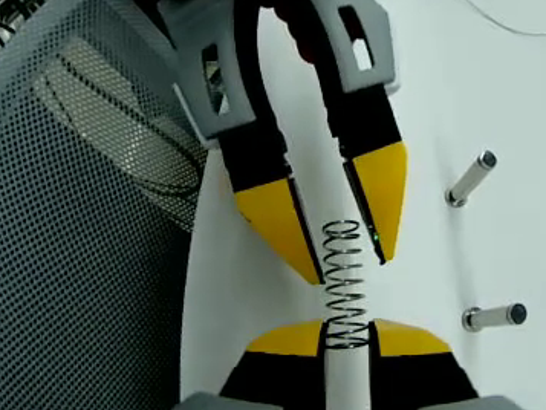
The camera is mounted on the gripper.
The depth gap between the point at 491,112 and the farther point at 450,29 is 4 cm.
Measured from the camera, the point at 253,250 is 21 cm away.
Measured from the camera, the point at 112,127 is 20 cm away.
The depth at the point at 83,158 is 19 cm.
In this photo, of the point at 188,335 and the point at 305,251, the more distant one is the point at 188,335.
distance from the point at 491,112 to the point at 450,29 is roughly 12 cm
